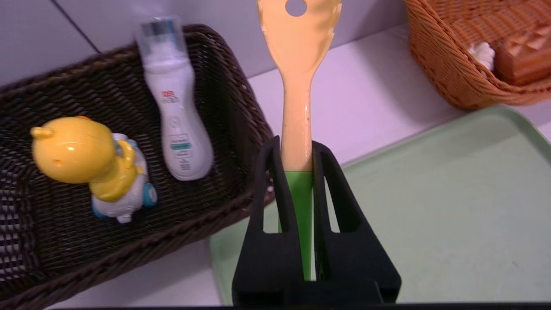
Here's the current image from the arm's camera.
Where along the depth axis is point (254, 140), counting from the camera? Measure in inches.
9.0 in

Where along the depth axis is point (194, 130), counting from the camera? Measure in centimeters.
26.6 cm

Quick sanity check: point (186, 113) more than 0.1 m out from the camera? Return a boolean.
true

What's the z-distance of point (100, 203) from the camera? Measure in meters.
0.265 m

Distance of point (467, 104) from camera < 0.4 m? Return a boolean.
true

